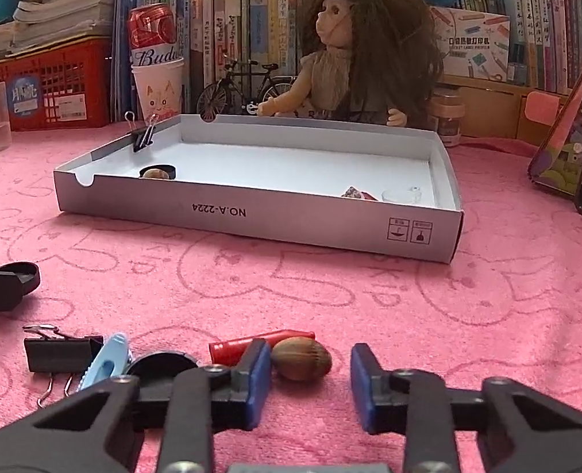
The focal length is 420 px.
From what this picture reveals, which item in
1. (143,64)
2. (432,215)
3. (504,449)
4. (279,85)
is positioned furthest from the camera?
(279,85)

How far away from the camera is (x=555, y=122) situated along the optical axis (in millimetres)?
368

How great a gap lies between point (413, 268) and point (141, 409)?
0.200 m

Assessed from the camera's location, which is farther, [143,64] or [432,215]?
[143,64]

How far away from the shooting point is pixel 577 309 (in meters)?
0.210

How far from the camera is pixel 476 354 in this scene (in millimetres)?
183

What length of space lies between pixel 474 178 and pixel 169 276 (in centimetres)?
32.5

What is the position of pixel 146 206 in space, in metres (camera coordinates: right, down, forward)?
(-0.103, -0.021, 0.292)

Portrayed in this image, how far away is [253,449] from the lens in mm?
140

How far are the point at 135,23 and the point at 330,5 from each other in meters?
0.272

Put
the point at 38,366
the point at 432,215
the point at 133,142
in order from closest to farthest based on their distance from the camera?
1. the point at 38,366
2. the point at 432,215
3. the point at 133,142

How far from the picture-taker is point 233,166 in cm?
42.1

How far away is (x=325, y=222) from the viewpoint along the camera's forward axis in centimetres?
26.4

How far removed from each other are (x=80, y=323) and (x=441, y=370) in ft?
0.578

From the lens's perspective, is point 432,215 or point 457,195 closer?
point 432,215

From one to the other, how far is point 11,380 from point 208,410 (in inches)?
5.55

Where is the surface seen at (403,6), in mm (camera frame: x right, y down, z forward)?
(125, -261, 425)

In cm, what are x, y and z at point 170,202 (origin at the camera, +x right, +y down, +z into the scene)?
(-8.2, -2.3, 28.5)

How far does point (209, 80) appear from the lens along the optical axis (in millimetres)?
637

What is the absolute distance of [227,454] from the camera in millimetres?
137

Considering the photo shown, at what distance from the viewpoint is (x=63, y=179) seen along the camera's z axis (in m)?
0.302

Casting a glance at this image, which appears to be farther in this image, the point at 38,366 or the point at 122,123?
the point at 122,123

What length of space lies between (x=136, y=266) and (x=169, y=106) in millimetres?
407
